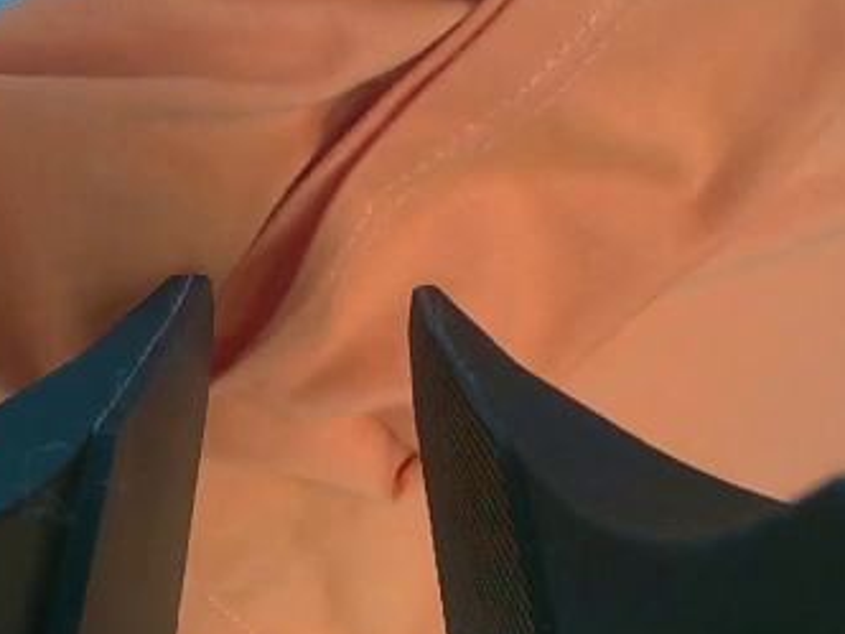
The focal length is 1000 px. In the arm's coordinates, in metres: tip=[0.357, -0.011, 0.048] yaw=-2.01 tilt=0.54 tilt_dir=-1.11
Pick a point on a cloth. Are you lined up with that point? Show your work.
Cloth: pixel (691, 21)
Spot straight below the gripper: (266, 248)
Offset right in the picture ≈ 0.079 m
Offset up in the picture ≈ 0.031 m
Picture right, in the arm's axes = (cos(yaw), sin(yaw)) = (cos(-2.01), sin(-2.01)) = (-0.425, -0.905)
Picture up, in the arm's axes = (-sin(yaw), cos(yaw)) = (0.905, -0.425)
Move = offset right × picture right + offset up × picture up = 0.079 × (-0.425, -0.905) + 0.031 × (0.905, -0.425) = (-0.006, -0.085) m
Target = tip + move = (0.357, -0.011) + (-0.006, -0.085) = (0.351, -0.096) m
Distance to move = √((-0.006)² + (-0.085)²) = 0.085 m
Lined up (within 0.02 m)? 0.085 ≥ 0.02, so no
